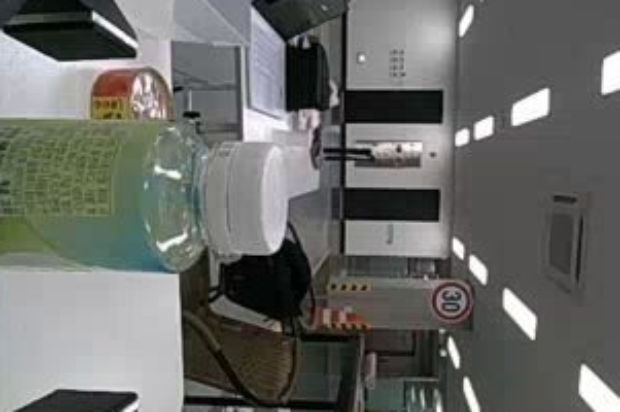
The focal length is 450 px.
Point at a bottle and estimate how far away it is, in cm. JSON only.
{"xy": [112, 194], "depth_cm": 13.6}
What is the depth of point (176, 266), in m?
0.155
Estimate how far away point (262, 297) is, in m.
1.698
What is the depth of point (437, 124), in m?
7.774
